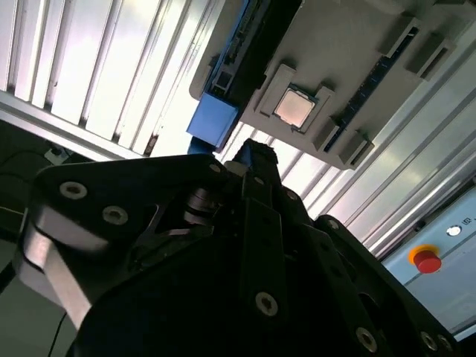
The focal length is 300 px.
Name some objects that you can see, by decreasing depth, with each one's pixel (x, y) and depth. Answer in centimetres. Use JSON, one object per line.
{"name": "red emergency stop button", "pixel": [426, 261], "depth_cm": 36.8}
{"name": "blue plastic block", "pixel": [213, 118], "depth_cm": 16.6}

